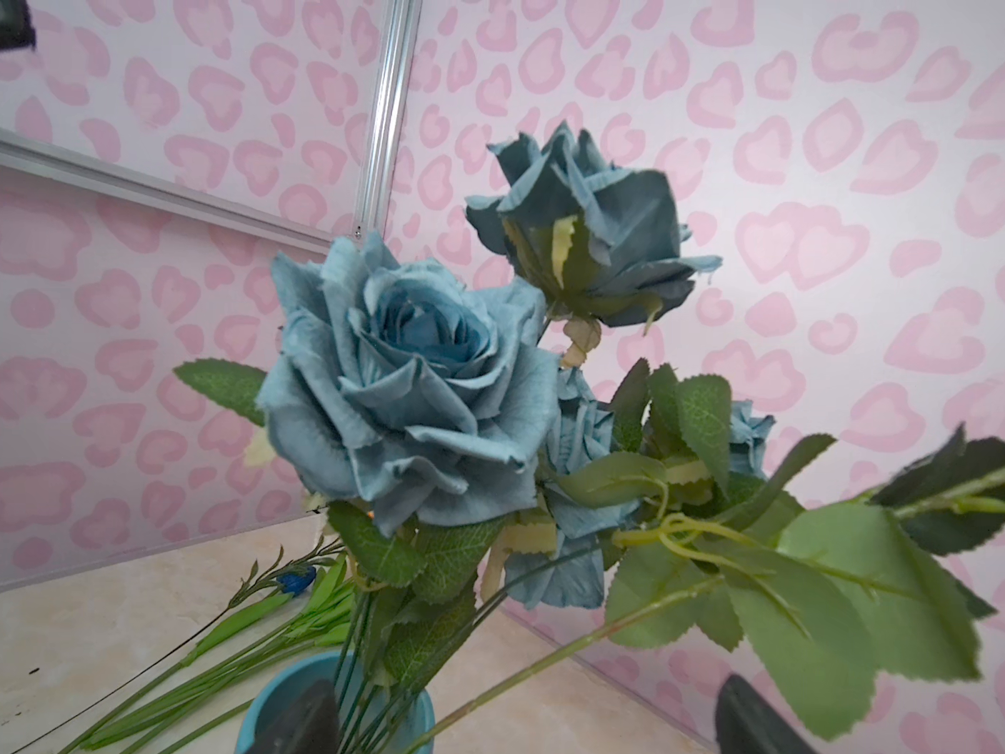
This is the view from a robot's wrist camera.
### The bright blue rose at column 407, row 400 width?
about 7.4 centimeters

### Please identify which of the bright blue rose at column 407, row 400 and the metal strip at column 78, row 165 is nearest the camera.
the bright blue rose

